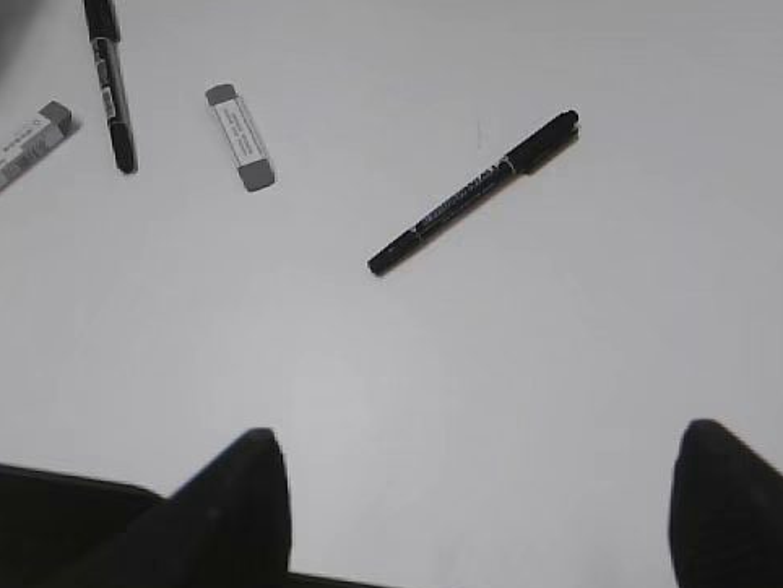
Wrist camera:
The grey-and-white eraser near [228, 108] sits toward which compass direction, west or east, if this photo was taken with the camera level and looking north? West.
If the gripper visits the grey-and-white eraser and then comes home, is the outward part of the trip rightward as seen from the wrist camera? No.
